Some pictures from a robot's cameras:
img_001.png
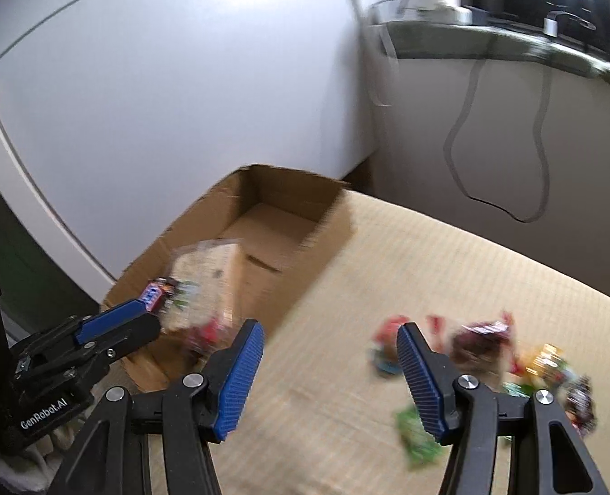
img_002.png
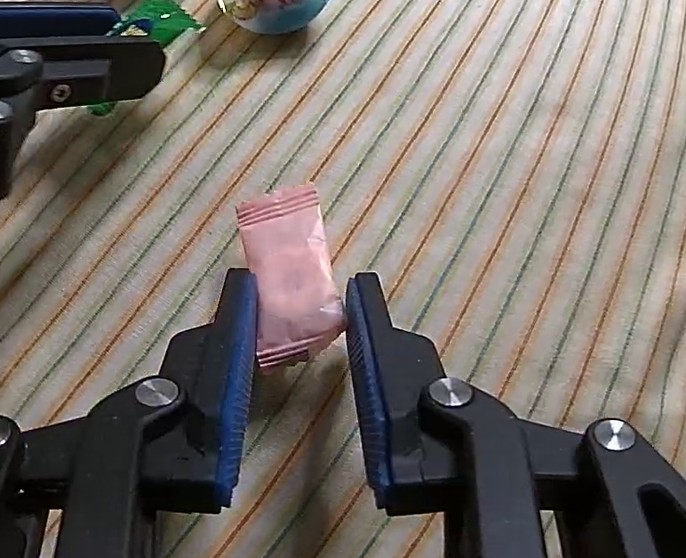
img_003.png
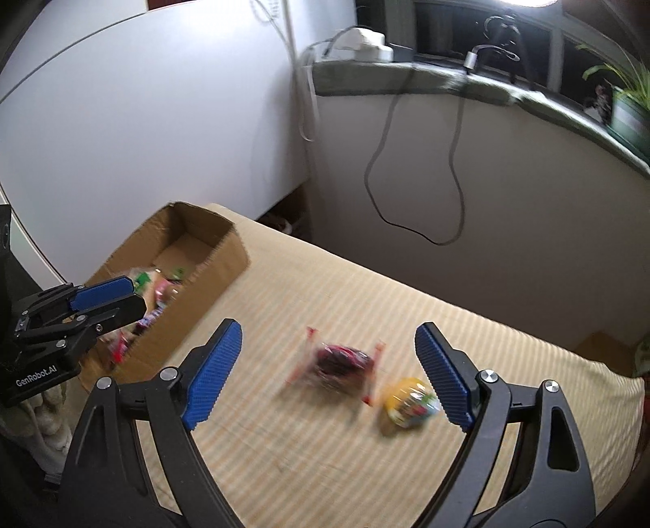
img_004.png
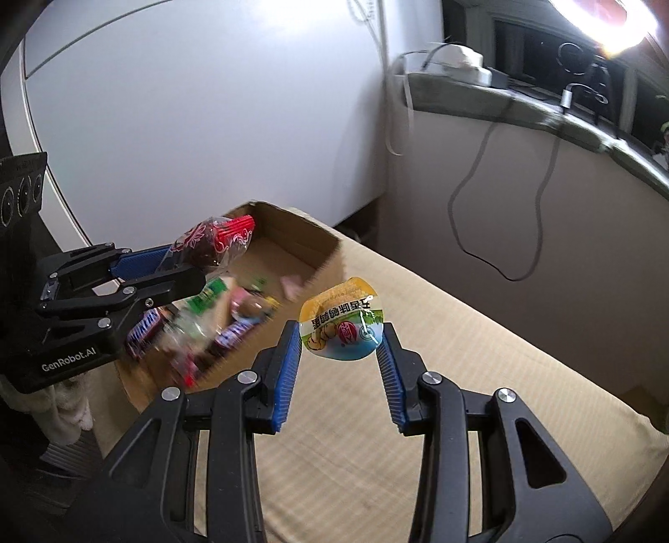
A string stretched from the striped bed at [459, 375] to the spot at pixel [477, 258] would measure four hundred one millimetres.
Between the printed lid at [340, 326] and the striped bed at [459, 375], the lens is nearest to the printed lid.
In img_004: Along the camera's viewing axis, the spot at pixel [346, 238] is three hundred fifty millimetres out.
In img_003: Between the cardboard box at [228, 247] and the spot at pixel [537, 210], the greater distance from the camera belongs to the spot at pixel [537, 210].
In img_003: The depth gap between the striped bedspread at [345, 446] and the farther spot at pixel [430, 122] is two hundred twenty-three millimetres.
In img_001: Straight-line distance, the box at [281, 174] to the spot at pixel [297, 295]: one hundred fifty millimetres.
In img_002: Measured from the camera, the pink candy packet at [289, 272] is one hundred twenty-nine millimetres away.
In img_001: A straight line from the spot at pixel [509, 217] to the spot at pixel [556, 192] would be one hundred twenty-eight millimetres long.
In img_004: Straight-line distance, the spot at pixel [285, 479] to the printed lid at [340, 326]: one hundred sixty-five millimetres.
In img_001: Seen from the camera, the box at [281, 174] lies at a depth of three hundred twenty-one millimetres.
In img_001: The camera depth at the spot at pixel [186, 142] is three hundred forty-one millimetres.
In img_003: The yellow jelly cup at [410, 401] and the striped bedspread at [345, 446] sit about sixty-five millimetres from each other.
